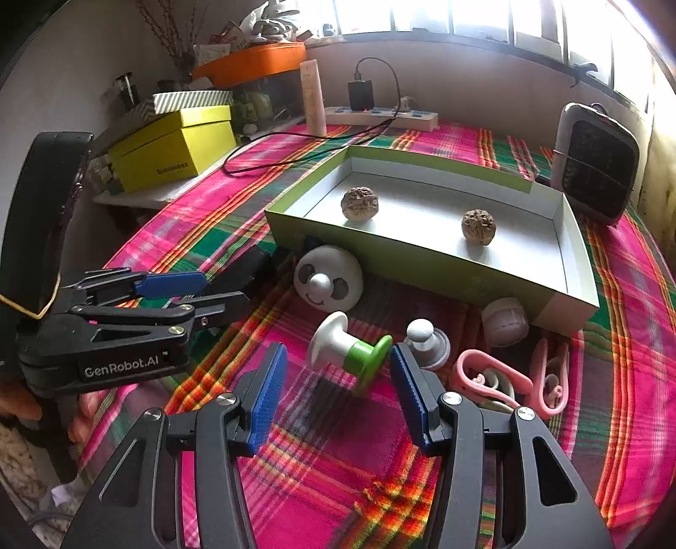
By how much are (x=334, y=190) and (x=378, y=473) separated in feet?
0.813

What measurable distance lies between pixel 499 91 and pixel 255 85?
0.540 m

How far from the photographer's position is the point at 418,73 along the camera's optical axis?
0.423 m

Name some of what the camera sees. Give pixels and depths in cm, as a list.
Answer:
- power strip [380,116]: 40.8 cm
- pale ball [505,321]: 11.6 cm
- small white knob [425,338]: 11.2 cm
- white-and-green spool [349,351]: 11.6 cm
- green tray [380,264]: 16.8 cm
- yellow box [173,148]: 34.2 cm

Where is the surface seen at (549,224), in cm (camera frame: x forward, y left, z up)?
(19.0, -21.4, 6.0)

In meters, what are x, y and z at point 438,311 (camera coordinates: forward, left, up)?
(0.152, -0.063, -0.017)

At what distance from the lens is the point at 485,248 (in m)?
0.179

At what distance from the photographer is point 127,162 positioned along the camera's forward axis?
0.373 m

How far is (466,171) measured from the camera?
21.8 centimetres

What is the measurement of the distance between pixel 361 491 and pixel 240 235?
0.737 ft

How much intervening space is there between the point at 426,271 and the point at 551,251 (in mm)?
136

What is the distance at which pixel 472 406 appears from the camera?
69 millimetres

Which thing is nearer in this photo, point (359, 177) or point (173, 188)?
point (359, 177)

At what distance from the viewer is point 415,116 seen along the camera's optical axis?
38.4cm

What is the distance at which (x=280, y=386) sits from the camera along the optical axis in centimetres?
10.4

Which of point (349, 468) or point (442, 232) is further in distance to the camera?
point (442, 232)

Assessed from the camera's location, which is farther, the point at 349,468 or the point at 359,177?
the point at 359,177

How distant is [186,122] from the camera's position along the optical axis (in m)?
0.317
